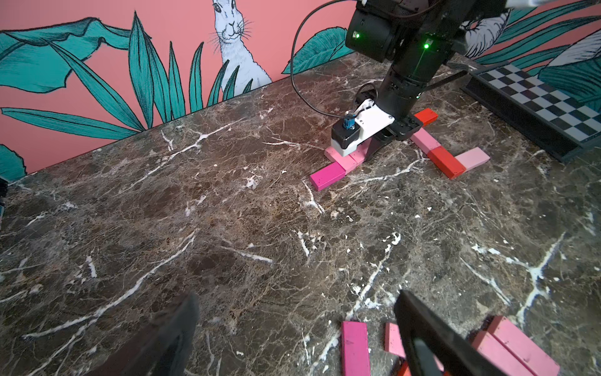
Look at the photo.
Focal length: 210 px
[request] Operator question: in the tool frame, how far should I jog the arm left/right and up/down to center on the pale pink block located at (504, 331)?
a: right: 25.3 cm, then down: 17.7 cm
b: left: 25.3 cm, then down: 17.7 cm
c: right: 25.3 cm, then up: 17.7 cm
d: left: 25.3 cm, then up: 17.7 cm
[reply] a: right: 25.3 cm, then down: 17.7 cm
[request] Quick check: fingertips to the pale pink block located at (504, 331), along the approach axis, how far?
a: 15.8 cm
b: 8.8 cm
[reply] b: 8.8 cm
